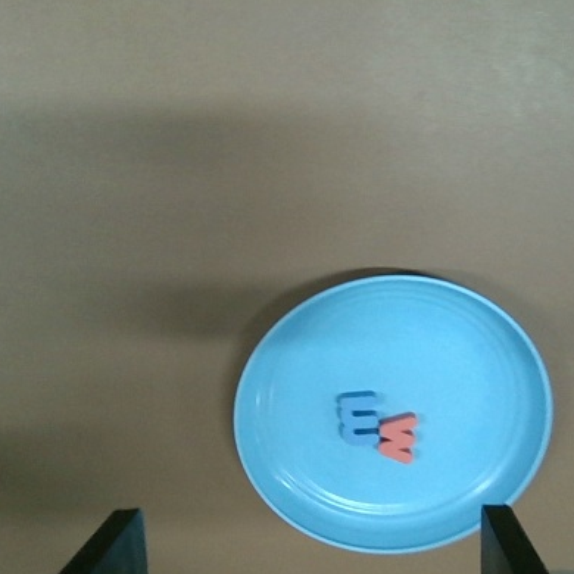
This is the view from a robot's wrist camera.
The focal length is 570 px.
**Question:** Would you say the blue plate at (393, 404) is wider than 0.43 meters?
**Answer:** No.

